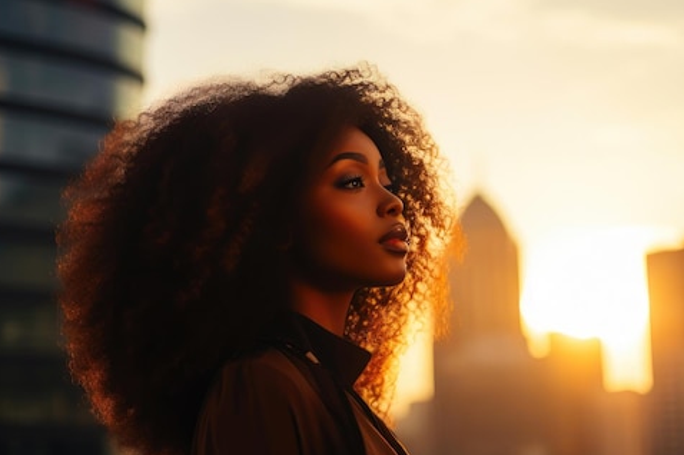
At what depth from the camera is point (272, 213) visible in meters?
2.12

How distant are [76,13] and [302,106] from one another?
38998mm

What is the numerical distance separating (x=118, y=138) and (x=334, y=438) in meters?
1.00

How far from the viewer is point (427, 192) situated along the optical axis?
8.96 feet

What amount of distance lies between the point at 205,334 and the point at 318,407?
1.11ft

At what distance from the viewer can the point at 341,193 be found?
2.12 m

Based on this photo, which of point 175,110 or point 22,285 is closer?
point 175,110

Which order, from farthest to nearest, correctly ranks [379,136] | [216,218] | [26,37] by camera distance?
[26,37], [379,136], [216,218]

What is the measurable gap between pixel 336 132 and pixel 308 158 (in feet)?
0.31

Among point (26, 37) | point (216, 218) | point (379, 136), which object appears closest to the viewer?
point (216, 218)

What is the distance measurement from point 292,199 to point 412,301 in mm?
768

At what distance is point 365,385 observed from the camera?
273 centimetres

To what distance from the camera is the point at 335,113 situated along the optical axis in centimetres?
223

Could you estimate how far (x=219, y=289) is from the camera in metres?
2.08

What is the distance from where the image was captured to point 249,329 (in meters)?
2.04

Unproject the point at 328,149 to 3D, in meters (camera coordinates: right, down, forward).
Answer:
(-0.03, -0.16, 2.17)

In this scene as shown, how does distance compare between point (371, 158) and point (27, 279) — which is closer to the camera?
point (371, 158)

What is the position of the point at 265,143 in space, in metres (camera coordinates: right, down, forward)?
(-0.16, -0.17, 2.15)

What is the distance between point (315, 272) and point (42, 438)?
1504 inches

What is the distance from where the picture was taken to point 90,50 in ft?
130

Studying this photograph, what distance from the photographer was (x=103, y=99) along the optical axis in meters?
39.7

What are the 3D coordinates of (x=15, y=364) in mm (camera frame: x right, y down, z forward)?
(-11807, 4939, 38014)
